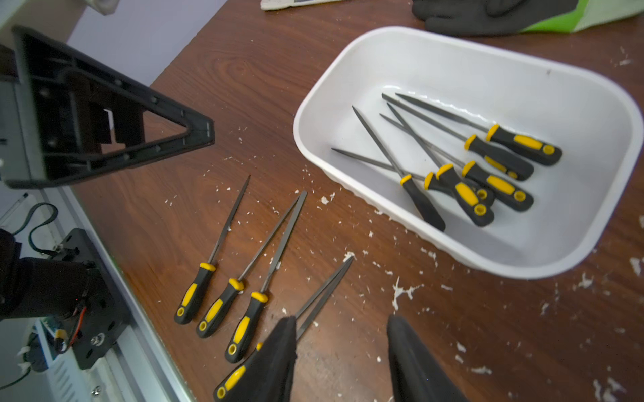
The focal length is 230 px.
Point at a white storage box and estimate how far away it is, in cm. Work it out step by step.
Position in the image: (553, 101)
Endpoints: (420, 235), (507, 51)
Size in the image = √((507 − 420)² + (235 − 51)²) = 204 px
True size ≈ 16.8 cm
Depth = focal length × true size / size in the image = 230 × 16.8 / 204 = 18.9 cm
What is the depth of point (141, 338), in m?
0.274
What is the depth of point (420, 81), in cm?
25.6
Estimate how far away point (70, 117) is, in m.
0.115
